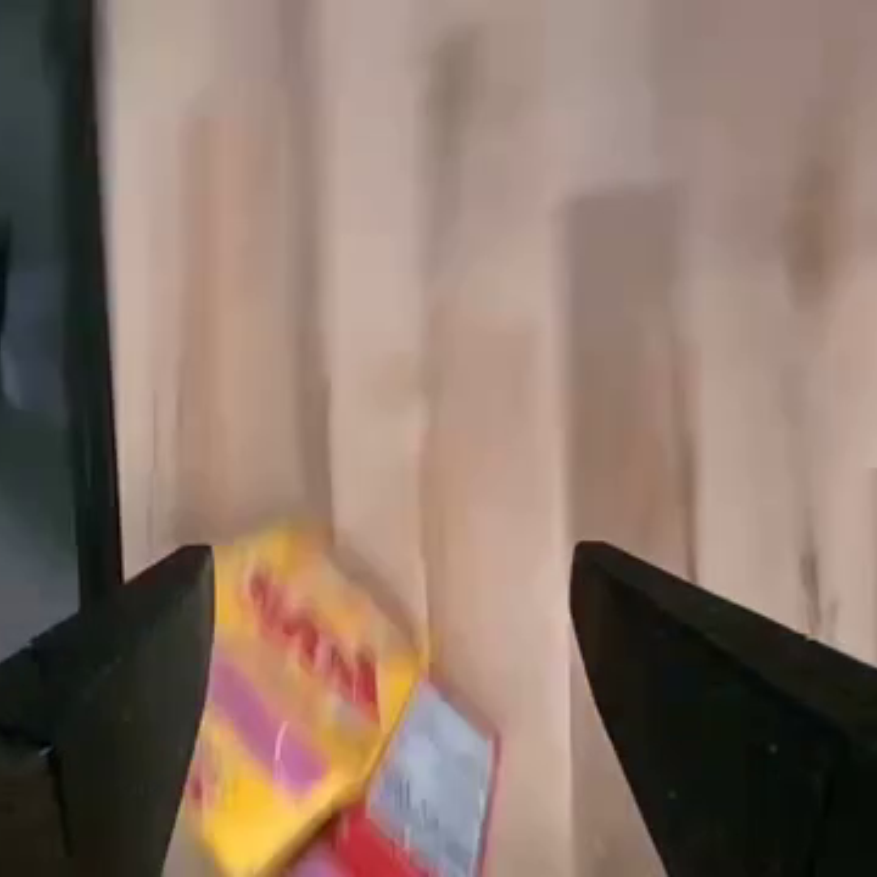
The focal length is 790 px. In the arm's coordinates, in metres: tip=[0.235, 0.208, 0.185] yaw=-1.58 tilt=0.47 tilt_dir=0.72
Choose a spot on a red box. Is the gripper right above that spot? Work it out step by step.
Red box: at (422, 792)
Where the gripper would land: (528, 483)
Offset right in the image ≈ -0.022 m
Offset up in the image ≈ -0.085 m
Image right, in the arm's axes = (cos(yaw), sin(yaw)) = (cos(-1.58), sin(-1.58)) = (-0.009, -1.000)
Image up, in the arm's axes = (-sin(yaw), cos(yaw)) = (1.000, -0.009)
Move = offset right × image right + offset up × image up = -0.022 × (-0.009, -1.000) + (-0.085) × (1.000, -0.009) = (-0.085, 0.023) m
Goal = tip + move = (0.235, 0.208) + (-0.085, 0.023) = (0.150, 0.231) m
Length of the move = √((-0.085)² + 0.023²) = 0.088 m
Lined up (within 0.02 m)? 0.088 ≥ 0.02, so no
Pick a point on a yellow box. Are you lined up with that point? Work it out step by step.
Yellow box: at (281, 695)
Where the gripper would land: (528, 483)
Offset right in the image ≈ -0.054 m
Offset up in the image ≈ -0.049 m
Image right, in the arm's axes = (cos(yaw), sin(yaw)) = (cos(-1.58), sin(-1.58)) = (-0.009, -1.000)
Image up, in the arm's axes = (-sin(yaw), cos(yaw)) = (1.000, -0.009)
Move = offset right × image right + offset up × image up = -0.054 × (-0.009, -1.000) + (-0.049) × (1.000, -0.009) = (-0.049, 0.054) m
Goal = tip + move = (0.235, 0.208) + (-0.049, 0.054) = (0.186, 0.262) m
Length of the move = √((-0.049)² + 0.054²) = 0.073 m
Lined up (within 0.02 m)? 0.073 ≥ 0.02, so no
